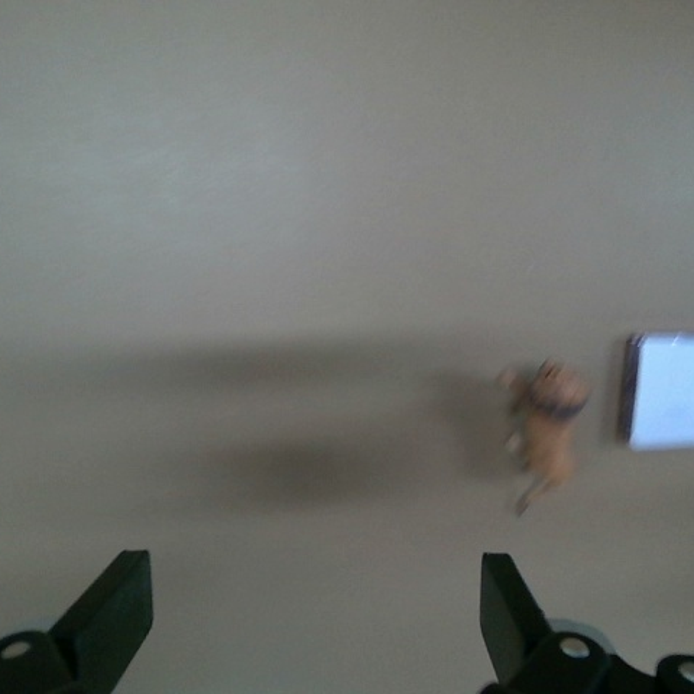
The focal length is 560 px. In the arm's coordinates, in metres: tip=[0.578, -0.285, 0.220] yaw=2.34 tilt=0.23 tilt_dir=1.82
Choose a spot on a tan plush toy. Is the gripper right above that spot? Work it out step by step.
Tan plush toy: pixel (553, 398)
Spot straight below the gripper: (272, 381)
Gap right in the image ≈ 0.181 m
Gap up in the image ≈ -0.012 m
Image right, in the arm's axes = (cos(yaw), sin(yaw)) = (cos(2.34), sin(2.34)) = (-0.696, 0.718)
Image up, in the arm's axes = (-sin(yaw), cos(yaw)) = (-0.718, -0.696)
Move = gap right × image right + gap up × image up = 0.181 × (-0.696, 0.718) + (-0.012) × (-0.718, -0.696) = (-0.117, 0.138) m
Target = tip + move = (0.578, -0.285) + (-0.117, 0.138) = (0.461, -0.147) m
Length of the move = √((-0.117)² + 0.138²) = 0.181 m
Lined up (within 0.02 m)? 0.181 ≥ 0.02, so no
